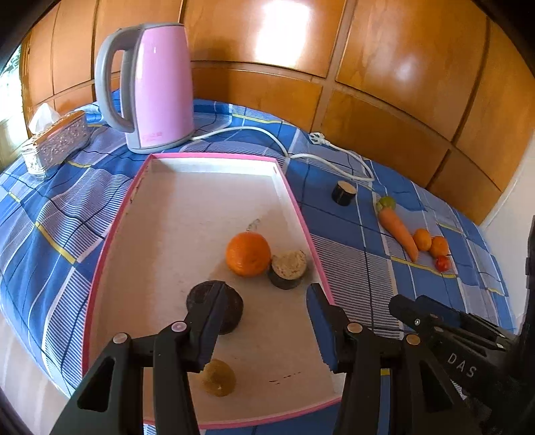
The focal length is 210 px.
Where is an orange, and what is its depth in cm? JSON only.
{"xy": [247, 256], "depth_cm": 16.2}
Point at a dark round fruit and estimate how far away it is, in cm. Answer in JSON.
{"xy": [197, 293], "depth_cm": 14.0}
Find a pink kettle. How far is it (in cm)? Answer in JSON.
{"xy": [156, 88], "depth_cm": 23.0}
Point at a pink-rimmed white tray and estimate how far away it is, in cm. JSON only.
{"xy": [184, 204], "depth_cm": 22.7}
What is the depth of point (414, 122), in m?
0.358
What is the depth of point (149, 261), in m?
0.169
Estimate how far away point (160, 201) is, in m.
0.223
